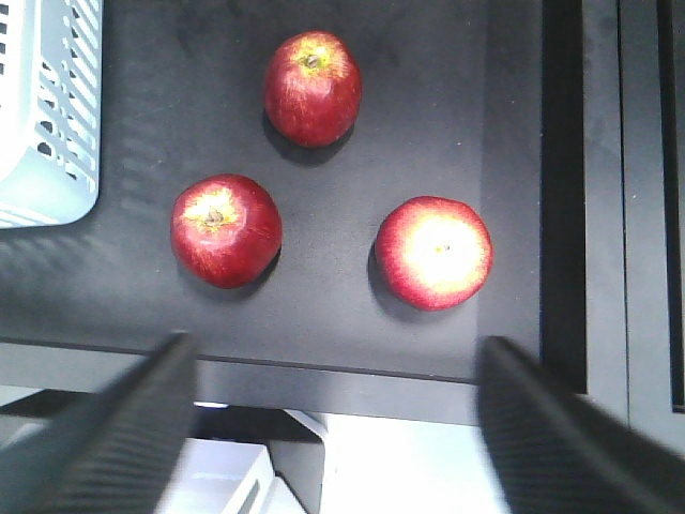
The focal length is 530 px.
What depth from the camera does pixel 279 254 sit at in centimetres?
39.6

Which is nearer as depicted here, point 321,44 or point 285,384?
point 285,384

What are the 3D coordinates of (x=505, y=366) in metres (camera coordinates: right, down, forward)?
(0.031, 0.026, 0.107)

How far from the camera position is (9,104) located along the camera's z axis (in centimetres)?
26.3

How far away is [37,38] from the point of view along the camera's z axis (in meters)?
0.278

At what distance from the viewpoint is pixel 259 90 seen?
42.3 centimetres

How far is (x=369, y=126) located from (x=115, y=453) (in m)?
0.363

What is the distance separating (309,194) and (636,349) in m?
0.242

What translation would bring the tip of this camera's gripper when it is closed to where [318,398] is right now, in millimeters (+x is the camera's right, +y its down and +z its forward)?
(-17, 65, 192)

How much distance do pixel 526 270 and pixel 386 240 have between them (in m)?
0.118

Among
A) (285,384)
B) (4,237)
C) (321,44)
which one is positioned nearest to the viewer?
(285,384)

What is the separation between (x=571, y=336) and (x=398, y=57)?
0.812 ft

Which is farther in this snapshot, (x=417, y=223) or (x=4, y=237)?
(x=4, y=237)

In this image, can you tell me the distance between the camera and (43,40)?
0.284 metres

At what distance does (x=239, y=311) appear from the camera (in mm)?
387

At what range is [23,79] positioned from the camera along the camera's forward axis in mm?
269

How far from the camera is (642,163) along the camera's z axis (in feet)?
1.161

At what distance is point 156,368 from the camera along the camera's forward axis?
3.81 inches

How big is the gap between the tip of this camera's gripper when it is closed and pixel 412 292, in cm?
22.0

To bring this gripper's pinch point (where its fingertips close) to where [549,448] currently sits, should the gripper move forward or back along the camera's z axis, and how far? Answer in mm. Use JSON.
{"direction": "back", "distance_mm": 31}

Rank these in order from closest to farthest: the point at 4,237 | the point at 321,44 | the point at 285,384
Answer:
the point at 285,384 < the point at 321,44 < the point at 4,237

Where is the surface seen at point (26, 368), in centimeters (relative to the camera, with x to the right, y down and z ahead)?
(-18.8, 7.7, 31.3)

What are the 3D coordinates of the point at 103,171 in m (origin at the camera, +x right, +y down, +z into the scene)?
(-0.184, -0.050, 0.404)

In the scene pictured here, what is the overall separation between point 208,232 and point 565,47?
28.6 cm

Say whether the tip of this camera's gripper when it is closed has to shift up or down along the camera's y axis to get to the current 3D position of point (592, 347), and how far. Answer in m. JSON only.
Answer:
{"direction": "down", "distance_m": 0.038}

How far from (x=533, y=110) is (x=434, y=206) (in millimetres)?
139

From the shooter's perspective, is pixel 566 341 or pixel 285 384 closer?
pixel 285 384
